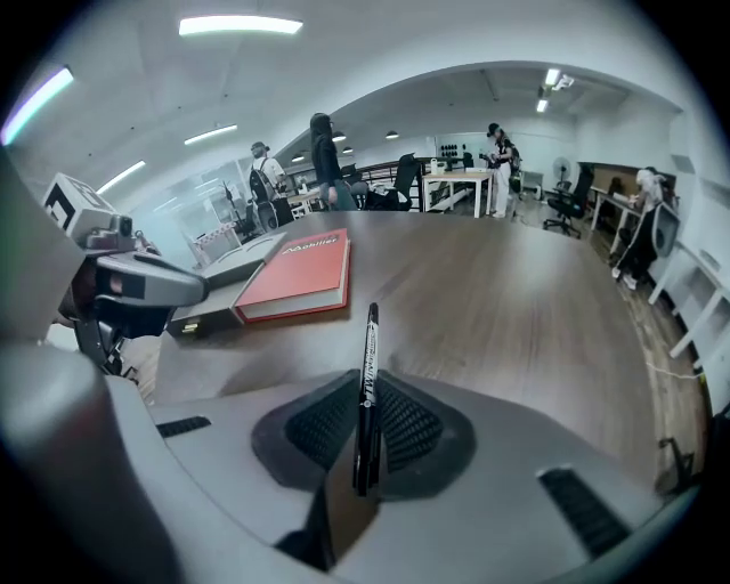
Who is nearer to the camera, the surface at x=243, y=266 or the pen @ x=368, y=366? pen @ x=368, y=366
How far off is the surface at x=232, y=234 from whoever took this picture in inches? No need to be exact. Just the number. 138
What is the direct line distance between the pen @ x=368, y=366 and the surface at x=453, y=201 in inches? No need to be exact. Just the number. 150
